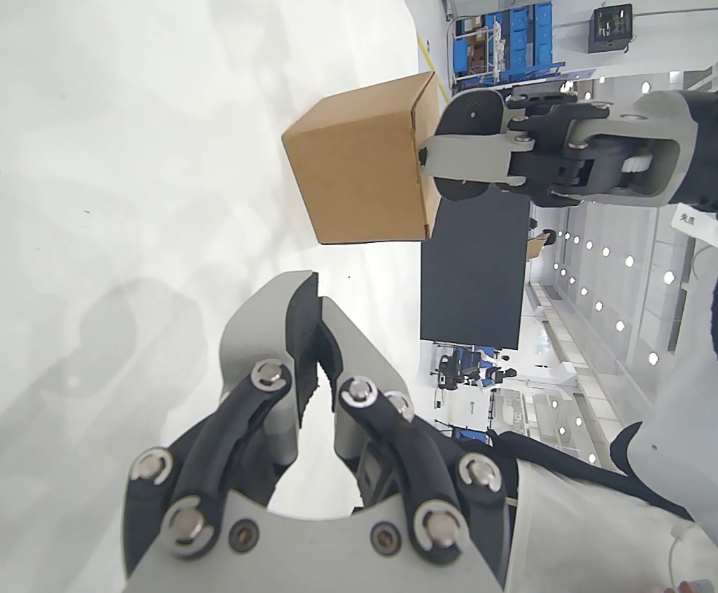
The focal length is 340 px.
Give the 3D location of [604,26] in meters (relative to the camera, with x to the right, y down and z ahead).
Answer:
(3.674, -4.010, 5.055)

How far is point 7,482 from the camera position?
0.079 metres

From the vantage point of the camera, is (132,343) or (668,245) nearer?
(132,343)

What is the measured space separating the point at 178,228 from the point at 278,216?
0.080 m

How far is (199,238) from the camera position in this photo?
15.0 centimetres

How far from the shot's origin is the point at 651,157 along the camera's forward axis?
16.3 centimetres

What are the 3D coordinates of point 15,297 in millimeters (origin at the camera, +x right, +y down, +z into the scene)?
(-101, 0, 83)

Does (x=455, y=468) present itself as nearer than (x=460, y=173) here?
Yes

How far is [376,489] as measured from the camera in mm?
82

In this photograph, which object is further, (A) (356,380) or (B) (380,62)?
(B) (380,62)

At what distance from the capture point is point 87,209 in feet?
0.335

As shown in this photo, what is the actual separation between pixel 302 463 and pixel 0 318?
0.695 ft

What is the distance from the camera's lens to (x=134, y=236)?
119 mm

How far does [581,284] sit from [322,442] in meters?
8.305

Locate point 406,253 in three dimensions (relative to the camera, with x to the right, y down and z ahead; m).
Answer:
(0.075, -0.068, 0.545)

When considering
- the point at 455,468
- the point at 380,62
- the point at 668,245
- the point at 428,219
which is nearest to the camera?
the point at 455,468

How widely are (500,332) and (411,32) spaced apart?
93.8 cm

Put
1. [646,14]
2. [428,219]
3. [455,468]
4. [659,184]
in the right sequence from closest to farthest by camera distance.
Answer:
[455,468], [659,184], [428,219], [646,14]

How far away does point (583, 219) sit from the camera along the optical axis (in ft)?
23.174

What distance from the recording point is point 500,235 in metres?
1.098

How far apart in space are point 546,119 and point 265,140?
0.148 metres

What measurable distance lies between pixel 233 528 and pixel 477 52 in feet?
24.874

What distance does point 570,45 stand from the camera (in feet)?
17.779
